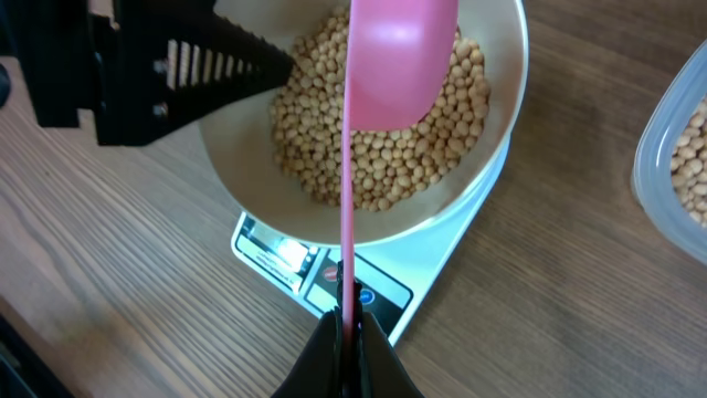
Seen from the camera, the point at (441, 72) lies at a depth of 10.9 cm.
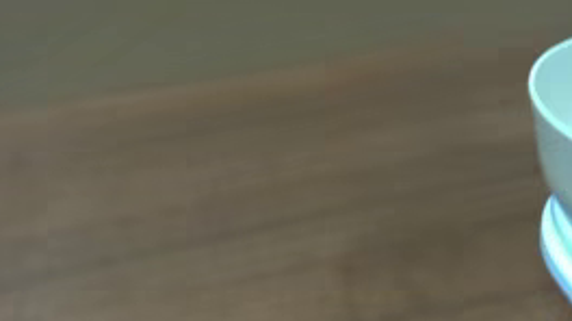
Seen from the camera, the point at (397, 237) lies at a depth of 40.8 cm.
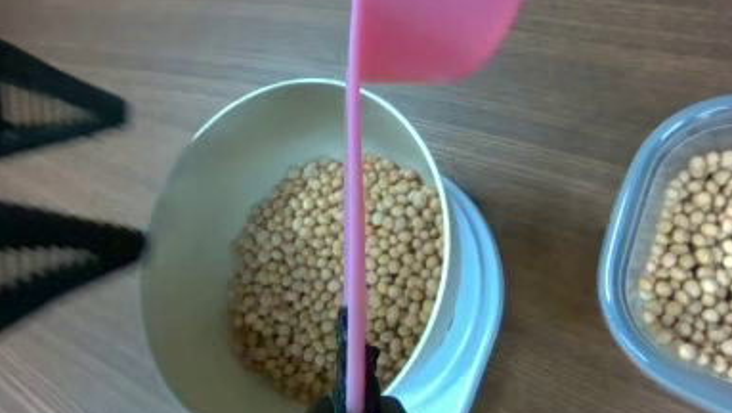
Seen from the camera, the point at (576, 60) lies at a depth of 34.4 cm.
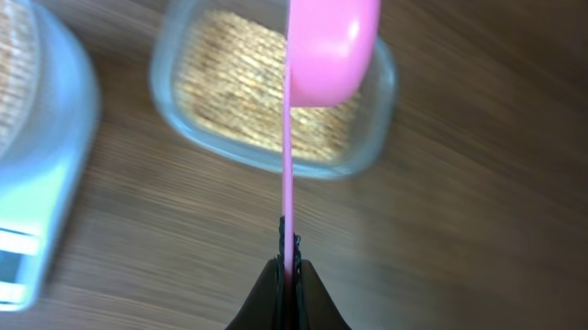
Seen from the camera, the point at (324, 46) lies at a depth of 10.1 cm.
